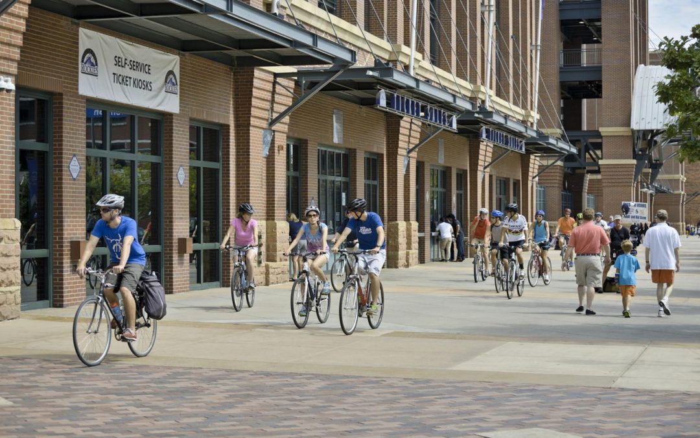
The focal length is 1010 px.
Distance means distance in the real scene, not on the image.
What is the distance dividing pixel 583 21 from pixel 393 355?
58238 millimetres

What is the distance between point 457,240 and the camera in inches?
1499

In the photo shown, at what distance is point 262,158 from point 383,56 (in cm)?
859

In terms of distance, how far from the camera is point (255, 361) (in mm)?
11328

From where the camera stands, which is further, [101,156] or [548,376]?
[101,156]

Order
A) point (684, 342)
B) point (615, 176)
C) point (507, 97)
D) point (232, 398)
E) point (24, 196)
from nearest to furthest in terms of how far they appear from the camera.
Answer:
point (232, 398)
point (684, 342)
point (24, 196)
point (507, 97)
point (615, 176)

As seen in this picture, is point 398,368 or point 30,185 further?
point 30,185

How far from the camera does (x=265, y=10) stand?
2345 centimetres

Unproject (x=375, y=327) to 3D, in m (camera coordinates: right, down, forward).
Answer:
(0.37, 1.57, 14.67)

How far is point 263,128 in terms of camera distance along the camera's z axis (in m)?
23.1

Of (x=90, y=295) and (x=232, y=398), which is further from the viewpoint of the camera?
(x=90, y=295)

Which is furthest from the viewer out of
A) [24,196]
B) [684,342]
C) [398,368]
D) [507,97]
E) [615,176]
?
[615,176]

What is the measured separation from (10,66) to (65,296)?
4.02 m

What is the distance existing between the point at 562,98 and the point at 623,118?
33.2ft

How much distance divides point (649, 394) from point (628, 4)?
5727cm

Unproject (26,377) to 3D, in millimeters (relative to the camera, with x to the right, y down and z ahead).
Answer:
(-3157, 1549, 9859)

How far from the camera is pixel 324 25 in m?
26.0

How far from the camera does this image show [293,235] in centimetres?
2512

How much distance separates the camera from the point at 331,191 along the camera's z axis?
94.0ft

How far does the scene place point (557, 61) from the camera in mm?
64062

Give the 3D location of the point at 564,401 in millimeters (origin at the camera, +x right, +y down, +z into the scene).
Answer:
(1880, 1599, 8844)

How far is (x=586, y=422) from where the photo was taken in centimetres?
786

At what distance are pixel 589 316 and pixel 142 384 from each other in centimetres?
955
